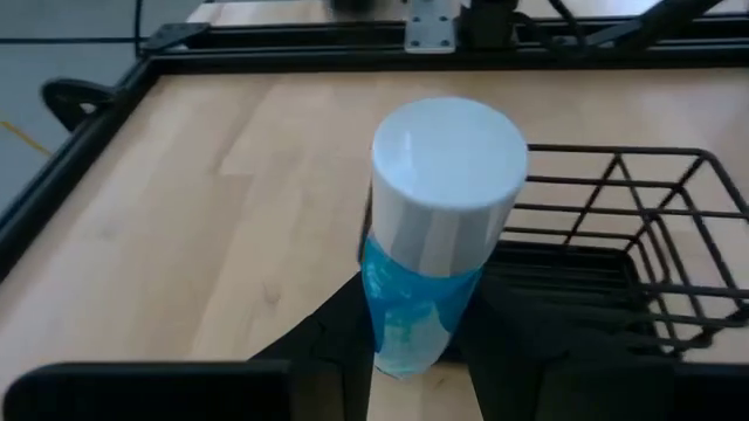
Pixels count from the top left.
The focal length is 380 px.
Would the white cap go between two walls 1 centimetre apart? True or false?
Answer: False
